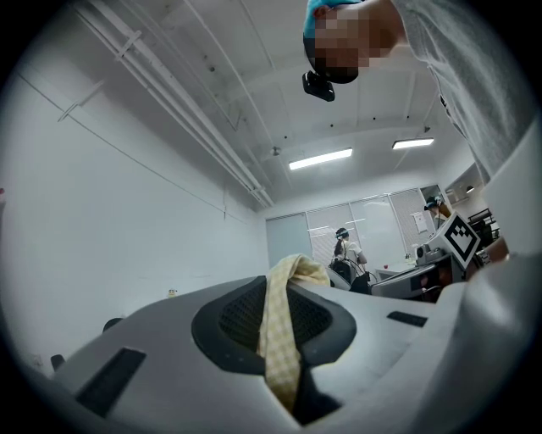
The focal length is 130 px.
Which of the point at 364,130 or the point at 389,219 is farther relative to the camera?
the point at 389,219

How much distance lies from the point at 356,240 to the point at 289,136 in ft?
9.129

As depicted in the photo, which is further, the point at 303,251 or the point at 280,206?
the point at 280,206

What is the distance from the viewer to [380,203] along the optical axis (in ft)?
8.424

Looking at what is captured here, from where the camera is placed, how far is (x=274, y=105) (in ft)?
6.412

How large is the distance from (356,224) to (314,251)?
3.876 feet

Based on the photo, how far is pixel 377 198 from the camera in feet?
8.604

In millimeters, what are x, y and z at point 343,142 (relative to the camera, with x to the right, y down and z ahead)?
(1676, -1699, 2475)

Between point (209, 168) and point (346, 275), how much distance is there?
106.77 inches

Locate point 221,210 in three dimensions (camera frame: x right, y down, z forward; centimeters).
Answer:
(-86.5, -10.7, 218.3)

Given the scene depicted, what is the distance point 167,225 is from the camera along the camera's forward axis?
3.884 ft

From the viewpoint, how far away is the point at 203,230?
1703mm

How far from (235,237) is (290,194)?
1.845 m

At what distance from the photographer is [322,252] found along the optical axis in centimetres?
273.5

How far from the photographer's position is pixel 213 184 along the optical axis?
7.054 feet

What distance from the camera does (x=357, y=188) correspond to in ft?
9.332
